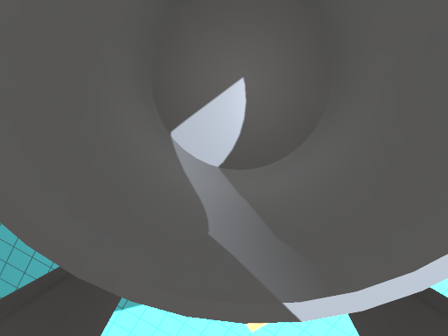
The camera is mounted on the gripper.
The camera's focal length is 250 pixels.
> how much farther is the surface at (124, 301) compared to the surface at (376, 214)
4.0 inches
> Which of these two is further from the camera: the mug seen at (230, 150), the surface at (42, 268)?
the surface at (42, 268)
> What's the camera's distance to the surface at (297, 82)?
4.5 inches
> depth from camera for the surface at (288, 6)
4.2 inches
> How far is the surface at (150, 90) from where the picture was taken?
4.5 inches
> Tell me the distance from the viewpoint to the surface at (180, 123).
4.7 inches
